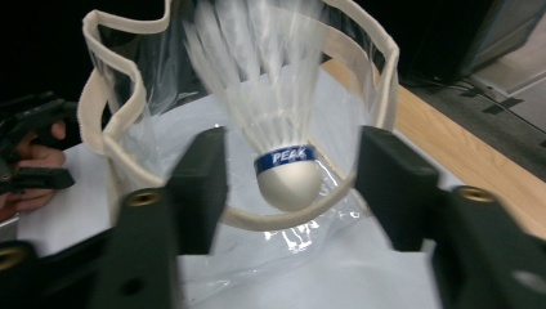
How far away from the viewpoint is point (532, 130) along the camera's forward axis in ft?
4.112

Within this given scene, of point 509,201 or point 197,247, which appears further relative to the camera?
point 509,201

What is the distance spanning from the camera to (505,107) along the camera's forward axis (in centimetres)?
135.2

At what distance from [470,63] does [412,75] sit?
26.5 cm

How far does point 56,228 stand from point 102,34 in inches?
9.67

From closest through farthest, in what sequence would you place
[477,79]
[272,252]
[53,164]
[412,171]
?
[412,171]
[272,252]
[53,164]
[477,79]

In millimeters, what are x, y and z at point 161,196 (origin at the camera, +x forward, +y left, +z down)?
(72, 28, 11)

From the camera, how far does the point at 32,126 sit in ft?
1.012

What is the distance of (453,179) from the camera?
0.342m

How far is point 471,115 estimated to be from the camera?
4.398ft

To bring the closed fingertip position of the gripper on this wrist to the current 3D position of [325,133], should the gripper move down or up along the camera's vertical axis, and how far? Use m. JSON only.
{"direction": "up", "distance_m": 0.037}

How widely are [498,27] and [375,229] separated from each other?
1.574 metres

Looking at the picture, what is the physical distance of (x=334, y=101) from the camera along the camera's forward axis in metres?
0.454

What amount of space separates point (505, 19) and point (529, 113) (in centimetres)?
46.5

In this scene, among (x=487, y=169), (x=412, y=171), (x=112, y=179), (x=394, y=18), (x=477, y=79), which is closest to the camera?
(x=412, y=171)

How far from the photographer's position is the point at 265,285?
11.08 inches

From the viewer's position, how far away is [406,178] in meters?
0.077

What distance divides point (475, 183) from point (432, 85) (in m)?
1.350

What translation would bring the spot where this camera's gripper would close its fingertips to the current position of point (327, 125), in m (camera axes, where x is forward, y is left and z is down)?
(0.305, -0.073, -0.049)

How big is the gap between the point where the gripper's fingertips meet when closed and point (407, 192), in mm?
46

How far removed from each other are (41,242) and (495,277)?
43.0 cm

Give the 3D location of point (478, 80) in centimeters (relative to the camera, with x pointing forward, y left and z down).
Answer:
(149.3, -110.7, -39.7)

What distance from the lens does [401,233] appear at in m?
0.081

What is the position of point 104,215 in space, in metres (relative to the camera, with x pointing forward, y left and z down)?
(0.348, 0.210, 0.077)

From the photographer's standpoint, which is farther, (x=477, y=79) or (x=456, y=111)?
(x=477, y=79)

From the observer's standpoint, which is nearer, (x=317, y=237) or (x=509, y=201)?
(x=317, y=237)

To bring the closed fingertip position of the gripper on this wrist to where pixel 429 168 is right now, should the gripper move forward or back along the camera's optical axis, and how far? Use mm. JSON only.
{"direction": "back", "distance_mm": 37}
